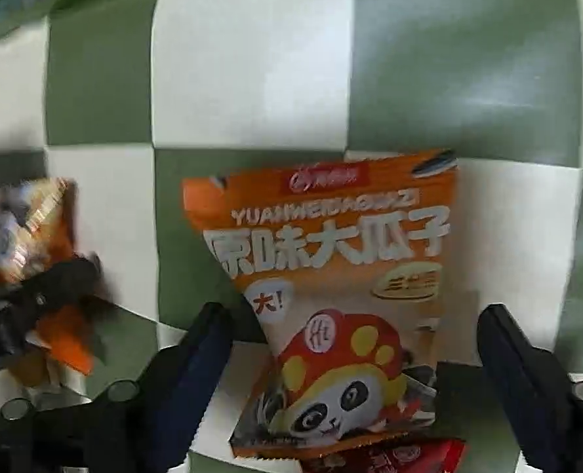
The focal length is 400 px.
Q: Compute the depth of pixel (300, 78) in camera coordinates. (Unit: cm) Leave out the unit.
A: 13.2
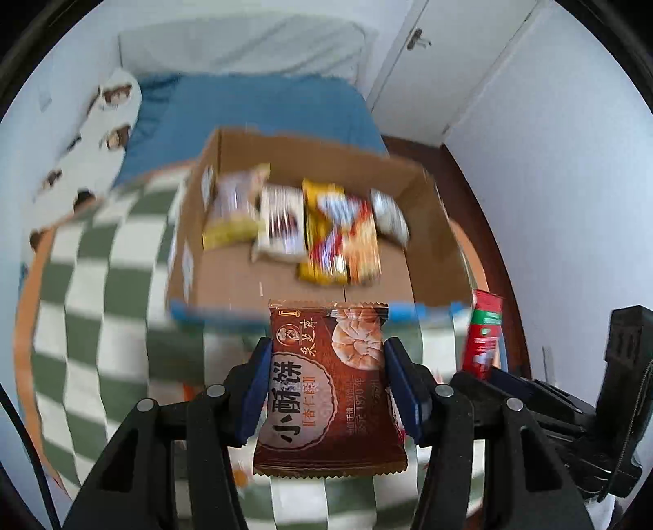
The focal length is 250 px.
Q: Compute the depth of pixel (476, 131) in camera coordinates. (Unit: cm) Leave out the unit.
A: 153.9
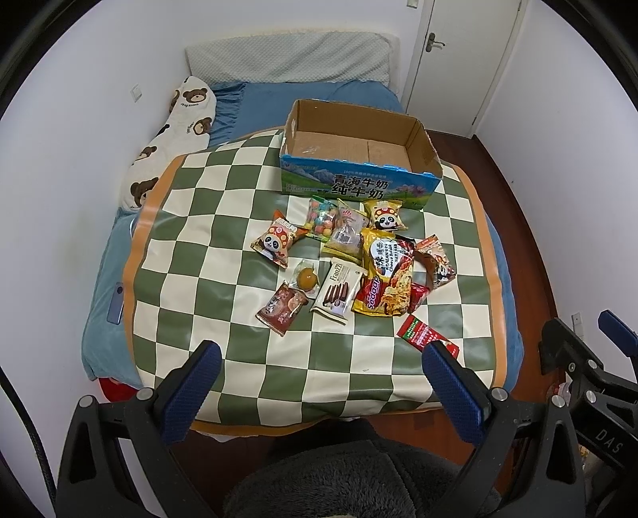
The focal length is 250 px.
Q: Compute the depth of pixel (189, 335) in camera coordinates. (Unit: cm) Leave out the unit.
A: 34.8
